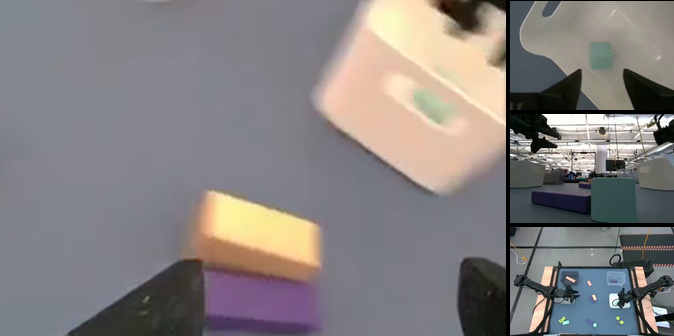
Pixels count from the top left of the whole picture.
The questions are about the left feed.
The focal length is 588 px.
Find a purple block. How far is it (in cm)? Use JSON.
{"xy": [261, 300], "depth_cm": 28.2}
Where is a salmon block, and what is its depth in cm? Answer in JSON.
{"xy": [259, 235], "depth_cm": 28.9}
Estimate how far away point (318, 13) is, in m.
0.524
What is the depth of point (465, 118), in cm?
38.4
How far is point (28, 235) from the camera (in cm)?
26.1
